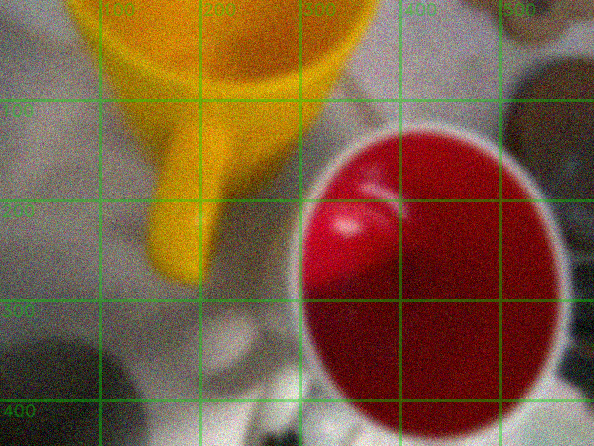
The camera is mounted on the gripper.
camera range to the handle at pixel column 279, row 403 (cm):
12.1
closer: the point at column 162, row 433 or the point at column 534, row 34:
point at column 162, row 433
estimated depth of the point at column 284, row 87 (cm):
8.1
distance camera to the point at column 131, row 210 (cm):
16.3
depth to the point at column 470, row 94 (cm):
21.9
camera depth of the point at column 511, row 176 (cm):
10.3
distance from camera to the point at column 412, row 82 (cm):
21.0
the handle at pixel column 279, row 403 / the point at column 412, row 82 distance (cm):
17.4
